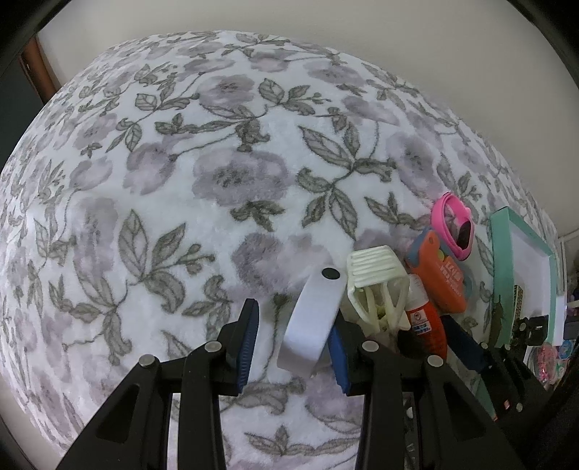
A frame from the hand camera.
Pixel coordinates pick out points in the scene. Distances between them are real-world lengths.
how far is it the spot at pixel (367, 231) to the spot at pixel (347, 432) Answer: 156 mm
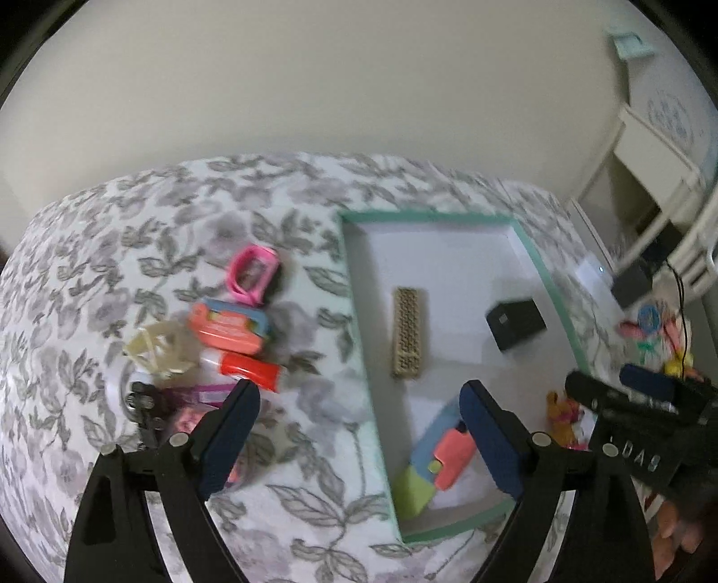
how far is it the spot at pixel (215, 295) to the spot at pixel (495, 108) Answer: 486 mm
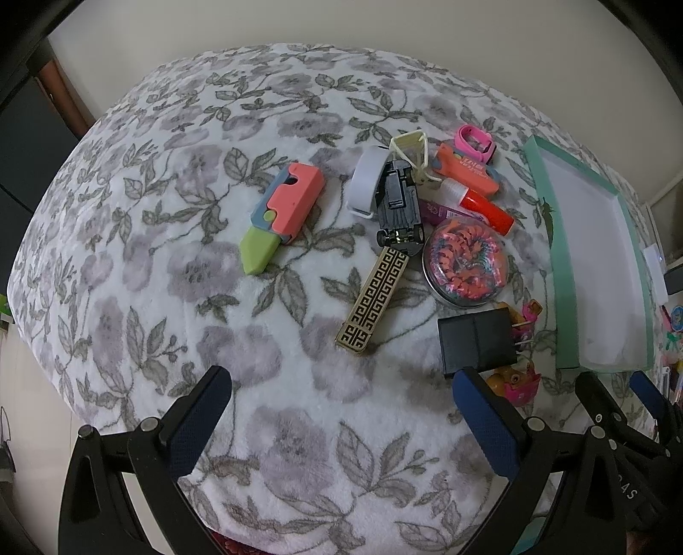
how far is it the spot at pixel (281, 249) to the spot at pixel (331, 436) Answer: 148 mm
